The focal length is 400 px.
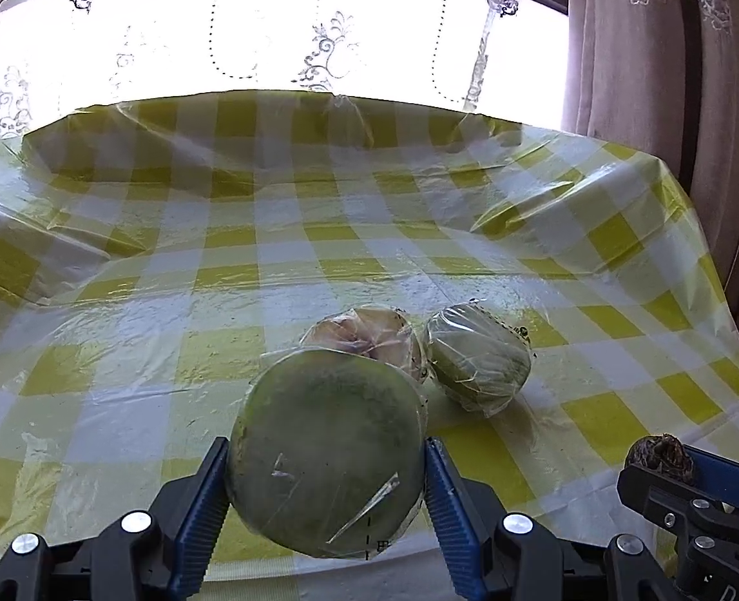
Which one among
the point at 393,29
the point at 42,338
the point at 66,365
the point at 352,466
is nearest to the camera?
the point at 352,466

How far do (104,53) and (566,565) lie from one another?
0.715 metres

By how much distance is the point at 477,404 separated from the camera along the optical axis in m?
0.182

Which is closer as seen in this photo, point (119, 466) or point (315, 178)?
point (119, 466)

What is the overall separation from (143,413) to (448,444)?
16.2cm

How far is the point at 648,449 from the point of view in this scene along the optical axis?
13.3 cm

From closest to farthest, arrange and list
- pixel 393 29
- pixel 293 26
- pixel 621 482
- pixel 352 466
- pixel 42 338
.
pixel 352 466
pixel 621 482
pixel 42 338
pixel 293 26
pixel 393 29

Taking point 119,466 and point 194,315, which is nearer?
point 119,466

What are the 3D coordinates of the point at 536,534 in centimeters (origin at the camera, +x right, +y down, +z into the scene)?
(3.6, 4.6, 6.6)

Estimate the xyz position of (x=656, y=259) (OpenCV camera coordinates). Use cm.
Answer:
(34.7, -6.0, 38.5)

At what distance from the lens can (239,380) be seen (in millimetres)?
216

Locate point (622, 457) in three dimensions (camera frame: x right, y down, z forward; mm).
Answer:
(149, 84, 182)

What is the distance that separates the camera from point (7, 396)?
0.552ft

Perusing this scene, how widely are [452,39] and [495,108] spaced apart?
15.0 centimetres

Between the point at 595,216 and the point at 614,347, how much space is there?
0.215 metres

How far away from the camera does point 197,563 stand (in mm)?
65

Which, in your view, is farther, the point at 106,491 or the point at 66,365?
the point at 66,365

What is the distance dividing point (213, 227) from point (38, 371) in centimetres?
27.7

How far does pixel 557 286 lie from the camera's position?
38.2cm

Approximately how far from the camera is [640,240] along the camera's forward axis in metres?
0.398

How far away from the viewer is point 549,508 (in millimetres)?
154

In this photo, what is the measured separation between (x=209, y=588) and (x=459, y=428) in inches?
5.63

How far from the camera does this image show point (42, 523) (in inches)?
4.28
